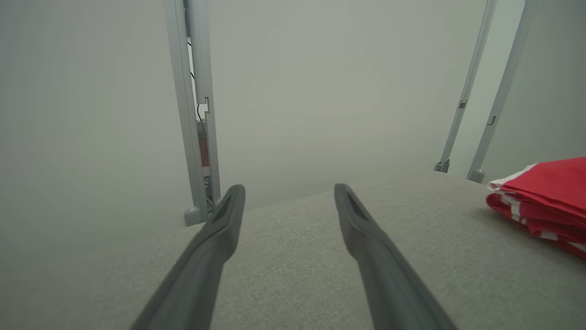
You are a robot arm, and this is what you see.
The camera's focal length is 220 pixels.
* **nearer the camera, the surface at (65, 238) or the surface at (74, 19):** the surface at (74, 19)
